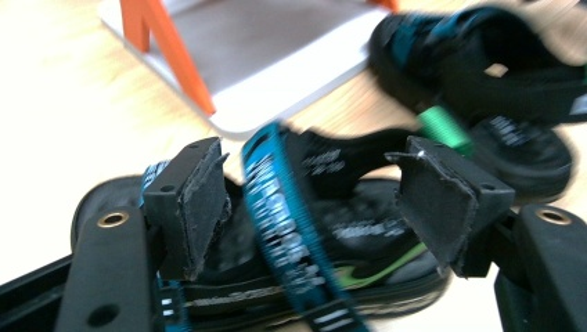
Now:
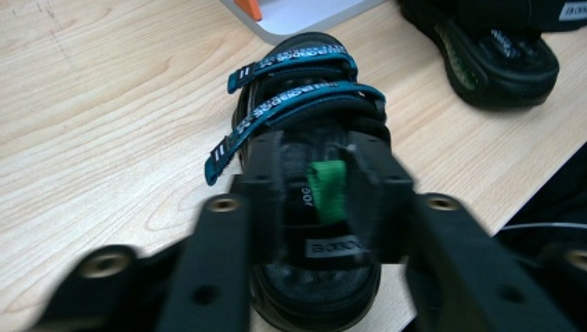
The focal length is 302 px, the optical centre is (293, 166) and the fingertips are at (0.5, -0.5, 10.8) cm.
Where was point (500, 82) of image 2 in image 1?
[511, 179]
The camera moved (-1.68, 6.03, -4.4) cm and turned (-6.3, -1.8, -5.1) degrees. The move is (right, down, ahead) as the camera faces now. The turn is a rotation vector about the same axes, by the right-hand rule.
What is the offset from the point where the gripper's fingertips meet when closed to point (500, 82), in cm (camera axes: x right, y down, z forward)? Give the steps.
Match in image 1: (511, 179)
Lens distortion: small
Without the rotation = (511, 179) rotated by (6.3, 1.8, 5.1) degrees = (525, 166)
Disparity in y = 166 − 82 = 84 px
Pixels from centre = 166 − 166 = 0 px
Depth = (focal length × move down − pixels from centre × move ahead) / disparity = (302 × 6.03 − 0 × (-4.4)) / 84 = (1821.06 − 0) / 84 = 1821.06 / 84 = 21.7 cm
Right of the camera = (x − centre x) × depth / focal length = (500 − 293) × 21.7 / 302 = 14.9 cm
Down from the camera = (y − centre y) × depth / focal length = (82 − 166) × 21.7 / 302 = -6.0 cm
From the fingertips = (right, down, depth) − fingertips = (14.9, -6.0, 21.7) − (0.5, -0.5, 10.8) = (14.4, -5.5, 10.9) cm
Between the fingers? no
